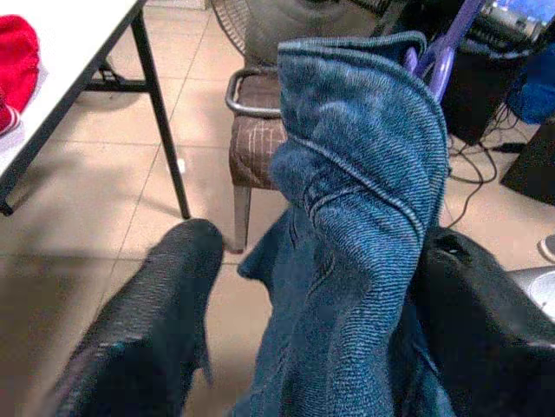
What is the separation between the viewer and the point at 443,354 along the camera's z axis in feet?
0.250

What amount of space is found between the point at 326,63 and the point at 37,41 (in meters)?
0.536

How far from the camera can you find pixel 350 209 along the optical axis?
0.083 metres

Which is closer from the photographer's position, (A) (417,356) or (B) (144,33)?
(A) (417,356)

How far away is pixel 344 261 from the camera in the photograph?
81mm

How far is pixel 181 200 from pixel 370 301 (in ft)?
3.770

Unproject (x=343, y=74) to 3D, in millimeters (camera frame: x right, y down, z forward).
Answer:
(17, -36, 91)

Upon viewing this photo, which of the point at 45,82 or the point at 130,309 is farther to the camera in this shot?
the point at 45,82

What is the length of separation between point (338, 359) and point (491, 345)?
0.029 metres

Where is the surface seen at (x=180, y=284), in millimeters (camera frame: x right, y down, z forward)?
(-20, 14, 70)

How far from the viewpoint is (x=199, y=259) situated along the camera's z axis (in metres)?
0.083

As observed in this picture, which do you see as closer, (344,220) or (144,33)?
(344,220)

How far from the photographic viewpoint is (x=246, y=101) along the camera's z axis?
95.8 cm

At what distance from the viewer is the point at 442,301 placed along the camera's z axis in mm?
75

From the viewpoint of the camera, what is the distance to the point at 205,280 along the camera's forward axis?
0.085m

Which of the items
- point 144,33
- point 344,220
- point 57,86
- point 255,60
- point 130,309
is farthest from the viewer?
point 255,60

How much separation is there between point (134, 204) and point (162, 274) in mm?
1301

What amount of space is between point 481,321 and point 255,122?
34.09 inches

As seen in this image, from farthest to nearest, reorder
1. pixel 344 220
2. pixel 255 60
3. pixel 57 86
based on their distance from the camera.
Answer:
pixel 255 60, pixel 57 86, pixel 344 220

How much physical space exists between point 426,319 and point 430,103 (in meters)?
0.050

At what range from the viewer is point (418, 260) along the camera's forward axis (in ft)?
0.275

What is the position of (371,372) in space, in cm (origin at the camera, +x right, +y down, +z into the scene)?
(1.9, 3.3, 7.4)

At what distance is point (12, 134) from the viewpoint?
332 millimetres
